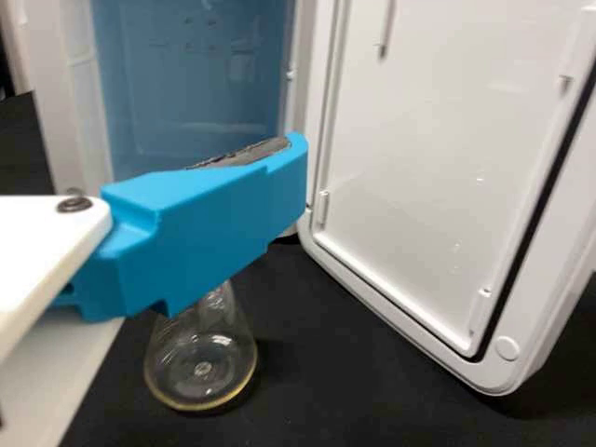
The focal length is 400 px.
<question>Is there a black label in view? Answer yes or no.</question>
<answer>No</answer>
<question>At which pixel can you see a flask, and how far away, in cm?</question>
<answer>(x=200, y=359), 31.0 cm</answer>
